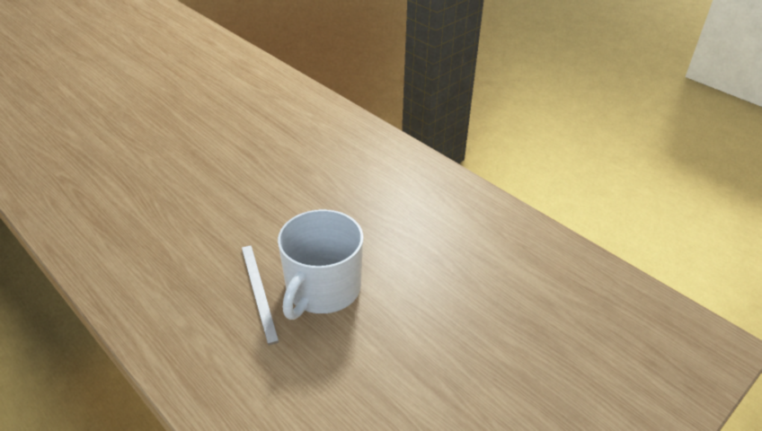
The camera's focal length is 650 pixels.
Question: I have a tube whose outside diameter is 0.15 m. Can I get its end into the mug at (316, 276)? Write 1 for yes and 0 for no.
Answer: 0

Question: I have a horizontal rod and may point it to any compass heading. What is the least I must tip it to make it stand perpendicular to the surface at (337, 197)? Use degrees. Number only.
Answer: 90

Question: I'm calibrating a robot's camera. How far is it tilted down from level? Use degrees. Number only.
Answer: 41

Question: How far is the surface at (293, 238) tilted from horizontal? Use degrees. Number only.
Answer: 88

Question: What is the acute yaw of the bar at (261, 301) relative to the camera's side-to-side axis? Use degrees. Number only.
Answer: 71

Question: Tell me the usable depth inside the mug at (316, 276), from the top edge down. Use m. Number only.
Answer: 0.07

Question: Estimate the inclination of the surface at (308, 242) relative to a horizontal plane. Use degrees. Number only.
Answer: 88

